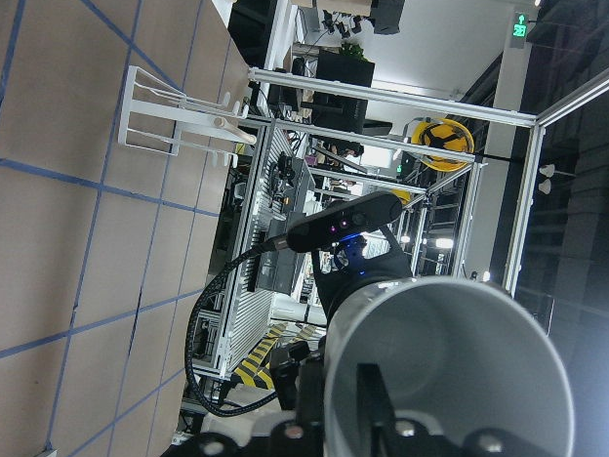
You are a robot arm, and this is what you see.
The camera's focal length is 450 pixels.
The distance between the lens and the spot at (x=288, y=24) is 2.21 m.
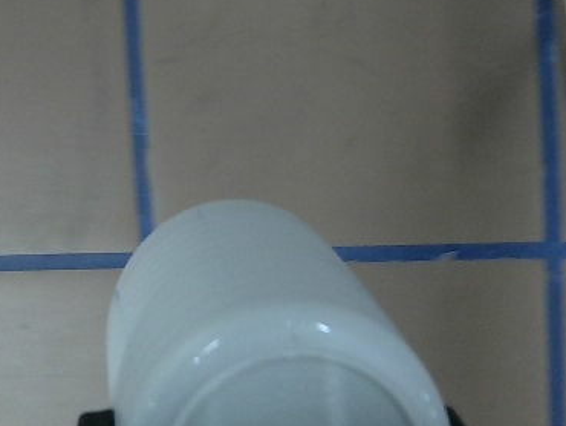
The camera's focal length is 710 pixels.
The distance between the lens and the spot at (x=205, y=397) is 0.12 m.
